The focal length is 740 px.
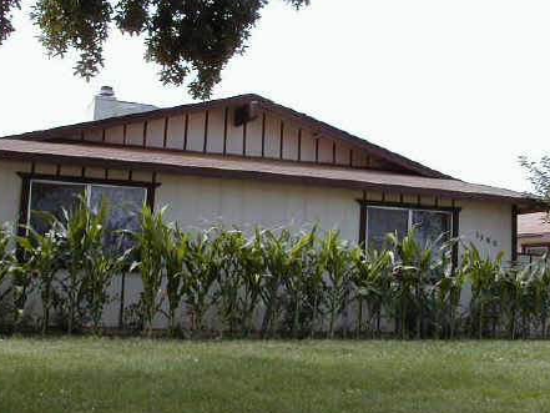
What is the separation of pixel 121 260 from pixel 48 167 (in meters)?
2.01

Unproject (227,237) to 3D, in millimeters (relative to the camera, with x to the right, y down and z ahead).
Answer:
(-623, 409, 9724)

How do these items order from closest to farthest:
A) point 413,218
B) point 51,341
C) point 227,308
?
point 51,341 → point 227,308 → point 413,218

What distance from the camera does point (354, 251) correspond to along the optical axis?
1037 cm

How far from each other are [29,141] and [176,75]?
18.4 ft

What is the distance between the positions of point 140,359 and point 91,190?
4.04m

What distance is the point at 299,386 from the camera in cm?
606

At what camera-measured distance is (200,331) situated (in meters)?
9.59

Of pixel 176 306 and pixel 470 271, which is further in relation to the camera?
pixel 470 271

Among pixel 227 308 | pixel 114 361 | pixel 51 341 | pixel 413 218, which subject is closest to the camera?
pixel 114 361

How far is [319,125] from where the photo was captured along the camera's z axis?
13.5 metres

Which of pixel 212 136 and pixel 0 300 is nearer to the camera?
pixel 0 300

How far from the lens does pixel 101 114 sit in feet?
60.0

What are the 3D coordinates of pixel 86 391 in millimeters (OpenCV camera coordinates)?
(-1373, 1346, 5359)

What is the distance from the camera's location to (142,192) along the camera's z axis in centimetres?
1061

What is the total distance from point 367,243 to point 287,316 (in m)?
2.29

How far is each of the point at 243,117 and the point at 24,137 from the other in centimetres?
377

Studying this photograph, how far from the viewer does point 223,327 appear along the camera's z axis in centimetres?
991

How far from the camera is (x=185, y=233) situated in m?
9.55

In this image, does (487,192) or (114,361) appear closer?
(114,361)

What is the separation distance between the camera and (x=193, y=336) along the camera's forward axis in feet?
30.8

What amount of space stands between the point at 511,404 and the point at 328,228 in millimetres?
6021

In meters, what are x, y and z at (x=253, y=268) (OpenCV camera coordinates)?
(-0.28, 0.82, 9.77)
